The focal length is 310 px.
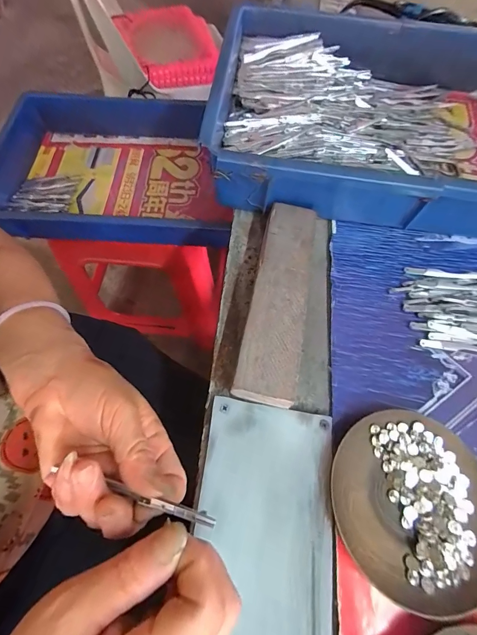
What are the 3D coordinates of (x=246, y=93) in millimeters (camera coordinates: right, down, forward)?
(10, -259, 338)

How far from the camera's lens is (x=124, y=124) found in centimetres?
58.3

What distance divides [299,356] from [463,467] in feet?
0.464

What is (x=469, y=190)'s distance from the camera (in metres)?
0.266

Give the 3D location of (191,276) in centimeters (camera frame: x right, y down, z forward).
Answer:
(-9.0, -8.4, 59.2)

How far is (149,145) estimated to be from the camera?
0.592 m

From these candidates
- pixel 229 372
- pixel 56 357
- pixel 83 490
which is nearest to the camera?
pixel 83 490

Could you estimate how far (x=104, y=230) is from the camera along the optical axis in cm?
46.4

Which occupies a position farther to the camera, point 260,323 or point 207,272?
point 207,272

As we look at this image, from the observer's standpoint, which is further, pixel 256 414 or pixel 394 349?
pixel 394 349

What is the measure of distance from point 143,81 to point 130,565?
95.1cm

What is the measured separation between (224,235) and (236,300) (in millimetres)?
189

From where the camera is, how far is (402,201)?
0.935ft

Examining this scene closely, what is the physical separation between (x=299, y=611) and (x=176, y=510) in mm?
114

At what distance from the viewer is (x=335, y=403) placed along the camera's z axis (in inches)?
10.62

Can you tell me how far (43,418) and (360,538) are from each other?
0.742 feet

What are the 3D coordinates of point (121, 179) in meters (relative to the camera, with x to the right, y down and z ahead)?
(-0.221, -0.265, 0.564)

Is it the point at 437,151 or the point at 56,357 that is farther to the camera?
the point at 437,151

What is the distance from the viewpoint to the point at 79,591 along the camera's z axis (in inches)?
6.02

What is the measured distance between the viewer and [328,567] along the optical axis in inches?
9.00

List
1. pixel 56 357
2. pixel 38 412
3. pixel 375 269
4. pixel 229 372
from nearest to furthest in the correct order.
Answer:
pixel 38 412 → pixel 56 357 → pixel 229 372 → pixel 375 269

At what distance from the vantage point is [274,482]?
0.788ft

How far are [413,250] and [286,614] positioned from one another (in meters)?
0.322
